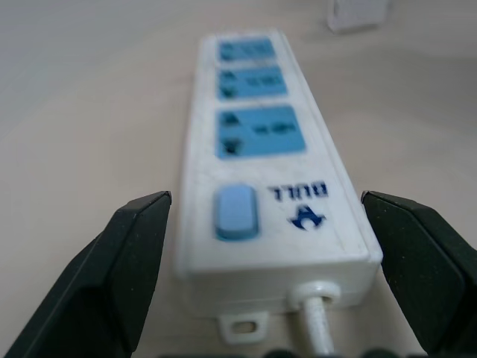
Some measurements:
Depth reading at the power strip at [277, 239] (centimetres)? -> 8.2 cm
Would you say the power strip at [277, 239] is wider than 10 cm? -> No
